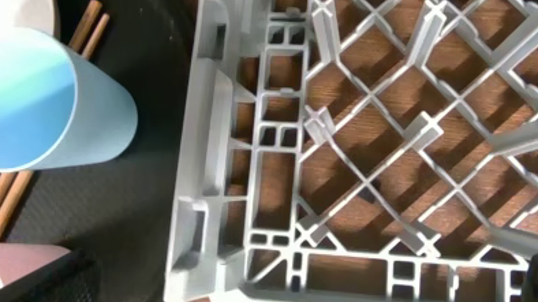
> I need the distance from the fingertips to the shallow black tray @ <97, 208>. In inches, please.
10.1
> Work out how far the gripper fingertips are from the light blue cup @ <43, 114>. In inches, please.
10.2
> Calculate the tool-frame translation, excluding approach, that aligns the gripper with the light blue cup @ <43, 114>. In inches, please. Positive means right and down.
(-6.9, 1.9)
